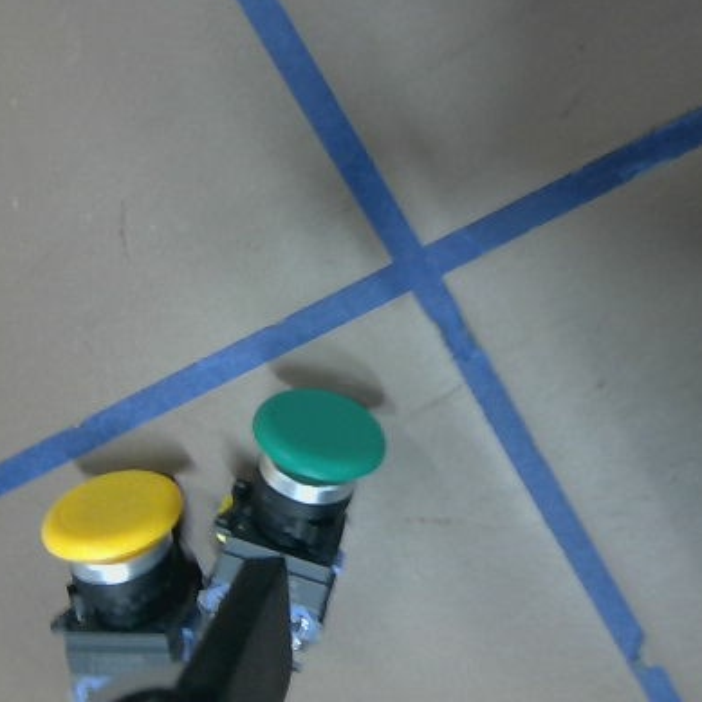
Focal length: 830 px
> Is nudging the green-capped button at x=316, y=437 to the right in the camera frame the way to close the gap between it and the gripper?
yes
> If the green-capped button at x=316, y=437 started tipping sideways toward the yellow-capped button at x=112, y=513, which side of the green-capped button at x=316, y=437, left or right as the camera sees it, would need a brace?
left
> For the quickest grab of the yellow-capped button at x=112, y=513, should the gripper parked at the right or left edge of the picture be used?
left
